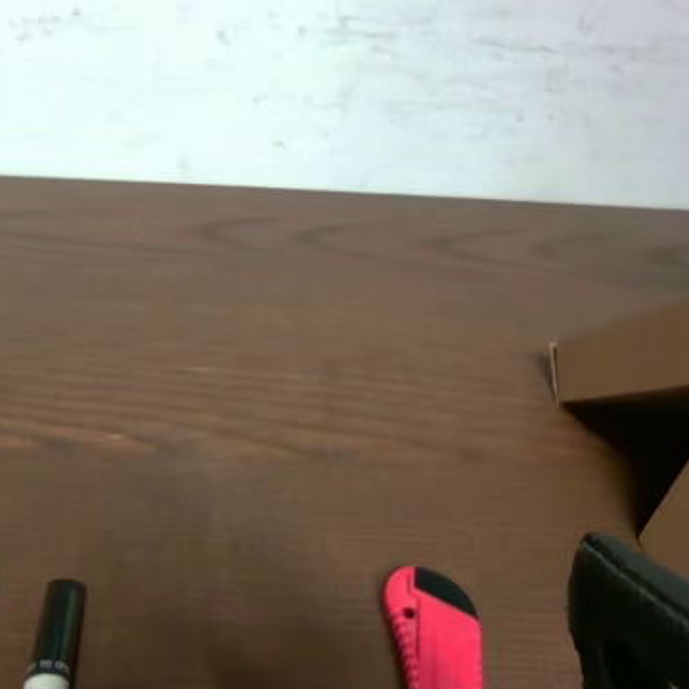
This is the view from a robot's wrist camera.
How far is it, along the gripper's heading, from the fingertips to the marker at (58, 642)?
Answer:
8.5 centimetres
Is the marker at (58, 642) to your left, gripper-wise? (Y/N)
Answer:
Y
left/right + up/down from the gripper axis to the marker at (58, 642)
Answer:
left: 7.9 centimetres, then down: 12.7 centimetres
